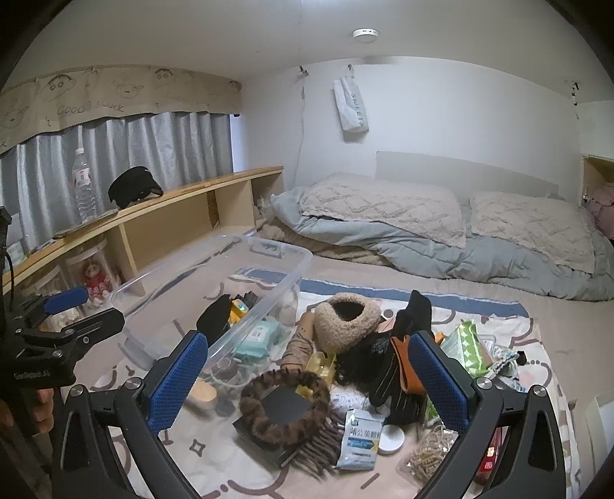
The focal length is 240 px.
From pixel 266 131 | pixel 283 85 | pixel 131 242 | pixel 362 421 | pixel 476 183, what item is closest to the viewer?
pixel 362 421

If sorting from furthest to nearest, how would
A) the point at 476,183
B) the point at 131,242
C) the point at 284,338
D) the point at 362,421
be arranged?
the point at 476,183
the point at 131,242
the point at 284,338
the point at 362,421

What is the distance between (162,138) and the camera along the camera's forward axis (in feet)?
2.774

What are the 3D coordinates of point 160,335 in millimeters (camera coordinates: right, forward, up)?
(-365, 480, -176)

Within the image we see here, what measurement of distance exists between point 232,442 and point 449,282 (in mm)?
776

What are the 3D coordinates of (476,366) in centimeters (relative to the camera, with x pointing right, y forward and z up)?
(25.2, 26.7, -15.5)

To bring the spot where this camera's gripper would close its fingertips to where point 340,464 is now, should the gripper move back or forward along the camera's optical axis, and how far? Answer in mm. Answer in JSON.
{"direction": "forward", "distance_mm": 105}

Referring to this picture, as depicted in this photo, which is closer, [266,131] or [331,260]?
[331,260]

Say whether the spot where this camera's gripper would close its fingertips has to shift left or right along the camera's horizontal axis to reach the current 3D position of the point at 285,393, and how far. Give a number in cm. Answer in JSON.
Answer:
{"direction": "left", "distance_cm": 4.0}

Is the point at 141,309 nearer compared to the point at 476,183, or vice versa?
the point at 141,309

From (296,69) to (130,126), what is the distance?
0.956 m

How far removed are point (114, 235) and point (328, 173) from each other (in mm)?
1108

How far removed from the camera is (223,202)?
47.08 inches

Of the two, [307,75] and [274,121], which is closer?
[307,75]

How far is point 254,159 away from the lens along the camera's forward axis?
1402mm

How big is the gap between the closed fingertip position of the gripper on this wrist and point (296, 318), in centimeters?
49.1

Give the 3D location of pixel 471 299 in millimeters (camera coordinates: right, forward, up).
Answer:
(493, 591, -107)

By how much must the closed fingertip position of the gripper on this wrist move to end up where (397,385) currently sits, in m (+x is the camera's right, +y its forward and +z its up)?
(0.133, 0.177, -0.148)

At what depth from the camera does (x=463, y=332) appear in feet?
1.170

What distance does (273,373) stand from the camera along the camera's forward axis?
38.0 cm

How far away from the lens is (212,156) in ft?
3.810

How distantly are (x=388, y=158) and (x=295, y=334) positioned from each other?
3.428 feet

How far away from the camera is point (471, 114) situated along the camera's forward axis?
82.2cm

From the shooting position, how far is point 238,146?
137.3cm

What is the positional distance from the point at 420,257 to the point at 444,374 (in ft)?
2.549

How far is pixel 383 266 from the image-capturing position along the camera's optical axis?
85.7 cm

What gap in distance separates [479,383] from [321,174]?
1.354 m
